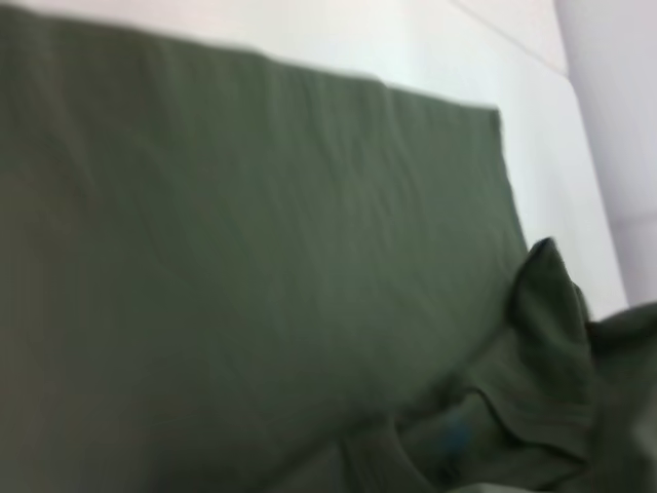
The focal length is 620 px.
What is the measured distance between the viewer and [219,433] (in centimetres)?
26.0

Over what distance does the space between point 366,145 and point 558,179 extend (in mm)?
375

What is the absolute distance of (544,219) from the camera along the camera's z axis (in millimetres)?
636

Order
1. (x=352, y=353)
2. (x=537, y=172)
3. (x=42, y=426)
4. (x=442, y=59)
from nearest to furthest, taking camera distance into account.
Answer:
(x=42, y=426), (x=352, y=353), (x=442, y=59), (x=537, y=172)

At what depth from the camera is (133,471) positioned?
0.765ft

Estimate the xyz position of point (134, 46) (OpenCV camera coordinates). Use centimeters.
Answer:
(-8.3, -9.0, 28.0)

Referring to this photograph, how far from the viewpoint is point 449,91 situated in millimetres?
525

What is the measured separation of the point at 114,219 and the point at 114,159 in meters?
0.026

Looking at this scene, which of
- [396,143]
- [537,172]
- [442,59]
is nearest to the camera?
[396,143]

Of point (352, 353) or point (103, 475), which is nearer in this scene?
point (103, 475)

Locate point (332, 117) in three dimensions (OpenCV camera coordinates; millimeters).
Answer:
(7, -82, 386)

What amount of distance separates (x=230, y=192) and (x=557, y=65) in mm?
635

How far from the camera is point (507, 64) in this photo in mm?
652

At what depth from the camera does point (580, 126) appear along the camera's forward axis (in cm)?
81.5

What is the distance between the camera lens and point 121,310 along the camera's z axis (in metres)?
0.236

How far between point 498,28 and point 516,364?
1.212 ft

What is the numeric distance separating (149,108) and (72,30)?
0.042 metres

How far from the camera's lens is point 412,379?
0.385m

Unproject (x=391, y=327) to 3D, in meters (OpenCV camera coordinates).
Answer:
(0.043, 0.047, 0.383)

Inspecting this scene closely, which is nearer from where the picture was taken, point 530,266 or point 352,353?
point 352,353

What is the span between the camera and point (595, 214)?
780mm

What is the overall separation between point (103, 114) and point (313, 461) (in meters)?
0.183

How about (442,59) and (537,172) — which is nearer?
(442,59)
